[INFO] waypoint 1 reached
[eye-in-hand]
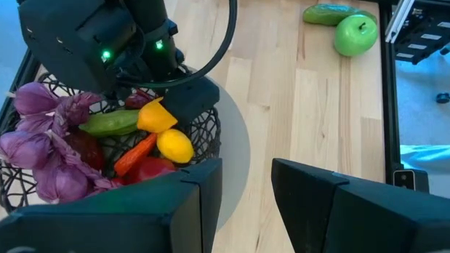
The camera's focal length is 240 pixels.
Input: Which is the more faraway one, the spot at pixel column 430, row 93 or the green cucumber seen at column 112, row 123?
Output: As for the spot at pixel column 430, row 93 and the green cucumber seen at column 112, row 123, the farther away is the spot at pixel column 430, row 93.
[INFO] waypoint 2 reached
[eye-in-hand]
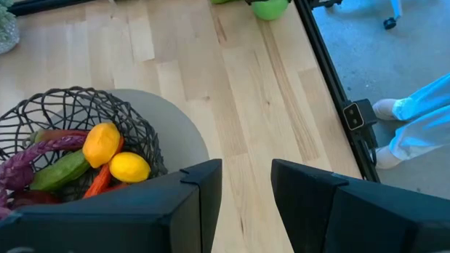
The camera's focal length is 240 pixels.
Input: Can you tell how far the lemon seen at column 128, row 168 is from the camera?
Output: The z-distance from the camera to the lemon seen at column 128, row 168 is 15.2 in.
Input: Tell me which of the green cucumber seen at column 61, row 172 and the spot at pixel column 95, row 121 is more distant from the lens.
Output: Of the green cucumber seen at column 61, row 172 and the spot at pixel column 95, row 121, the one with the larger depth is the spot at pixel column 95, row 121.
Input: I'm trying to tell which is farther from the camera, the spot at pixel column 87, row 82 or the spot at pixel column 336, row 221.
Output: Of the spot at pixel column 87, row 82 and the spot at pixel column 336, row 221, the camera is farther from the spot at pixel column 87, row 82.
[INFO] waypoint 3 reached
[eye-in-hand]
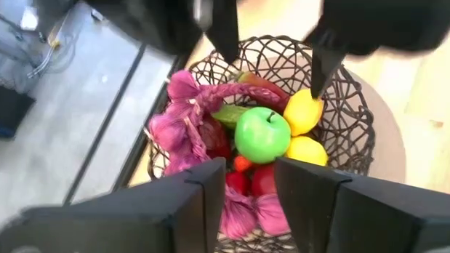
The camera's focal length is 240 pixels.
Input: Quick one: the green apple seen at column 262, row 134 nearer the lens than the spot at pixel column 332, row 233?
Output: no
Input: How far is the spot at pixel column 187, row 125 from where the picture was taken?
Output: In camera coordinates, the spot at pixel column 187, row 125 has a depth of 13.0 in.
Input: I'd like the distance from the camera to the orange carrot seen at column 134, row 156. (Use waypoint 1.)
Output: From the lens, the orange carrot seen at column 134, row 156 is about 15.5 in away.
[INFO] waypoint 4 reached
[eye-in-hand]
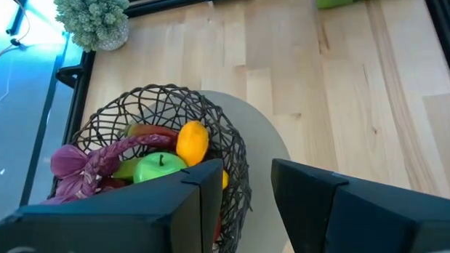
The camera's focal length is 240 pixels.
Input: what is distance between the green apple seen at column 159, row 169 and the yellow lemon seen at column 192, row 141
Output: From the green apple seen at column 159, row 169 to the yellow lemon seen at column 192, row 141 it is 2.6 in.
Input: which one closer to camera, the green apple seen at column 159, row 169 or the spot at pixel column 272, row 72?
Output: Depth-wise, of the green apple seen at column 159, row 169 and the spot at pixel column 272, row 72, the nearer is the green apple seen at column 159, row 169.
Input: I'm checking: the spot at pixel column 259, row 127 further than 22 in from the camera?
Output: no
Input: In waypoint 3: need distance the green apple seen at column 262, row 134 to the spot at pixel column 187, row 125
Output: As the crow flies, the green apple seen at column 262, row 134 to the spot at pixel column 187, row 125 is 4.1 in.
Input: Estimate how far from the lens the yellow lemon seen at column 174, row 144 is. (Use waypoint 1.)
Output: The depth of the yellow lemon seen at column 174, row 144 is 15.2 in.
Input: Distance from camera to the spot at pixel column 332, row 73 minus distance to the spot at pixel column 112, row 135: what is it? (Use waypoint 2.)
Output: Relative to the camera, the spot at pixel column 332, row 73 is deeper than the spot at pixel column 112, row 135 by 3.4 in.
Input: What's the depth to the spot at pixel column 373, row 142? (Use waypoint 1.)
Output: From the lens, the spot at pixel column 373, row 142 is about 18.0 in away.
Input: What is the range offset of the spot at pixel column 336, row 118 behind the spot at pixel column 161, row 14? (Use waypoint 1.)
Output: The depth of the spot at pixel column 336, row 118 exceeds that of the spot at pixel column 161, row 14 by 9.4 in.
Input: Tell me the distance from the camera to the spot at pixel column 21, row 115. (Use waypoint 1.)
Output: The spot at pixel column 21, row 115 appears at a camera distance of 12.3 in.
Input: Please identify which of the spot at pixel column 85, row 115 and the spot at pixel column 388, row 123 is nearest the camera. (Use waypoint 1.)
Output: Depth-wise, of the spot at pixel column 85, row 115 and the spot at pixel column 388, row 123, the nearer is the spot at pixel column 85, row 115.
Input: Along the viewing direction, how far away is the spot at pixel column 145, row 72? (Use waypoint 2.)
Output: From where the picture was taken, the spot at pixel column 145, row 72 is about 19.4 in away.
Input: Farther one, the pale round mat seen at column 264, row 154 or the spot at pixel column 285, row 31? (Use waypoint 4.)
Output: Comparing the pale round mat seen at column 264, row 154 with the spot at pixel column 285, row 31, the object at greater depth is the spot at pixel column 285, row 31.
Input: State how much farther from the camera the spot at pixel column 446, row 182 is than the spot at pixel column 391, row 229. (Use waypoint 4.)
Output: How much farther the spot at pixel column 446, row 182 is than the spot at pixel column 391, row 229 from the camera: 10.7 in.
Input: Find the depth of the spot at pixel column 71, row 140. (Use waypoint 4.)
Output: The camera is separated from the spot at pixel column 71, row 140 by 19.9 in.
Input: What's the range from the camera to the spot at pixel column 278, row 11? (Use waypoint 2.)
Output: The spot at pixel column 278, row 11 appears at a camera distance of 19.3 in.
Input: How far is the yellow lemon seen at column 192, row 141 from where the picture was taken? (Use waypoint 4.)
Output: The yellow lemon seen at column 192, row 141 sits 14.2 in from the camera.
